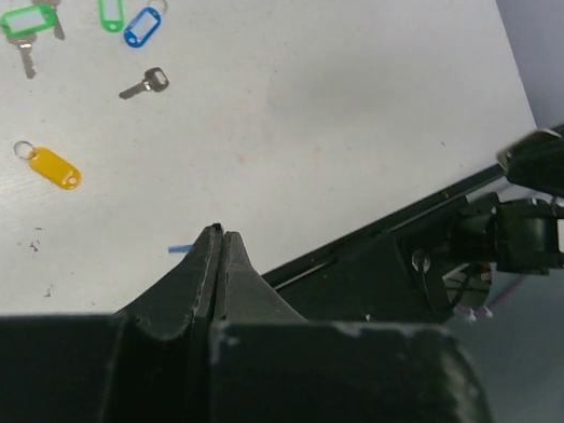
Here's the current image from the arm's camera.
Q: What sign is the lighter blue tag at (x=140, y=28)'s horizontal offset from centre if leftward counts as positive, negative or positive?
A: Positive
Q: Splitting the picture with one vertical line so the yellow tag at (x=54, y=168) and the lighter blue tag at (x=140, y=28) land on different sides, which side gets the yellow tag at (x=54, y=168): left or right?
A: Left
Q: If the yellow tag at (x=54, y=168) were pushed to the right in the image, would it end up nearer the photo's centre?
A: Yes
